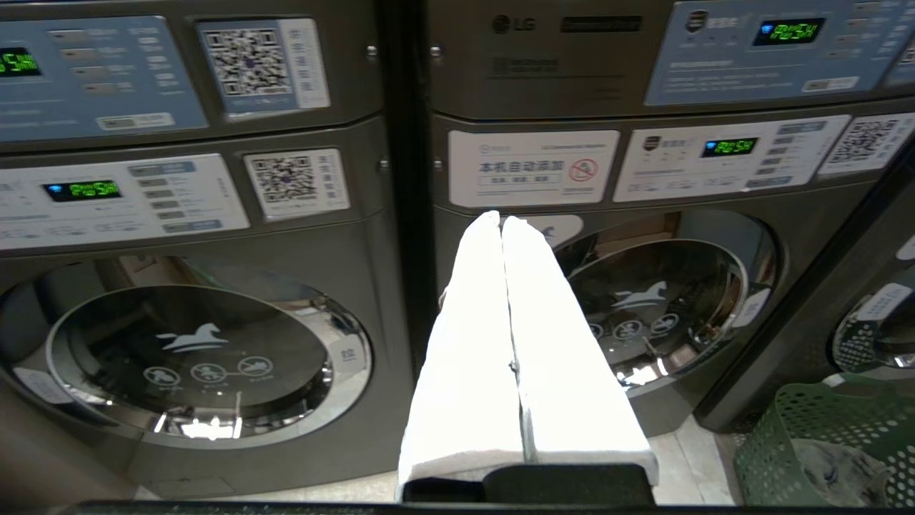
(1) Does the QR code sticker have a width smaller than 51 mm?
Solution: nope
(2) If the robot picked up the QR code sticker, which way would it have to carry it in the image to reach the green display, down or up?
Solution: down
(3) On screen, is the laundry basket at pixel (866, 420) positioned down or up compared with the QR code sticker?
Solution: down
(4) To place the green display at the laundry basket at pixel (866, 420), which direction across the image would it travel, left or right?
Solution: right
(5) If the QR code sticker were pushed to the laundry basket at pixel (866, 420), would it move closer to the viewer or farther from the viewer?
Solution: farther
